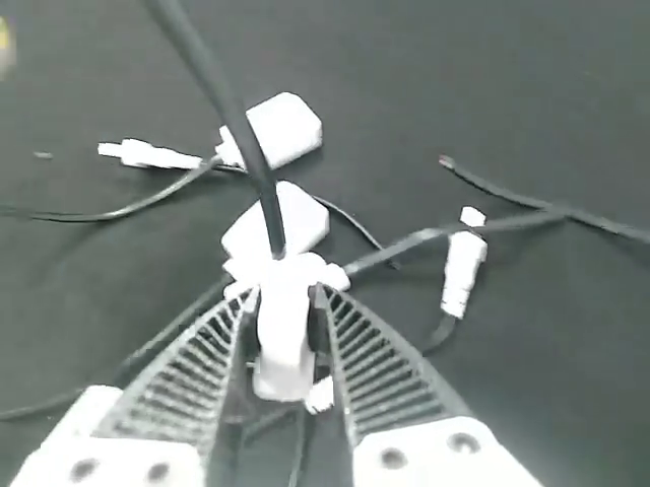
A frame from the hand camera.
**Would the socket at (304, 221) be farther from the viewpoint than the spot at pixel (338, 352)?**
yes

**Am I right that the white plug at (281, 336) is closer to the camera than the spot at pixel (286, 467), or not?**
yes

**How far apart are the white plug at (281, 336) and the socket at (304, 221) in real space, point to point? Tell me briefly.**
About 12.0 centimetres, straight-line.

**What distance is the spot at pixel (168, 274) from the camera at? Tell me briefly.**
I'd say 24.4 centimetres.

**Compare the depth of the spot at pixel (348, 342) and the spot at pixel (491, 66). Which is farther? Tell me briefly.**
It's the spot at pixel (491, 66).

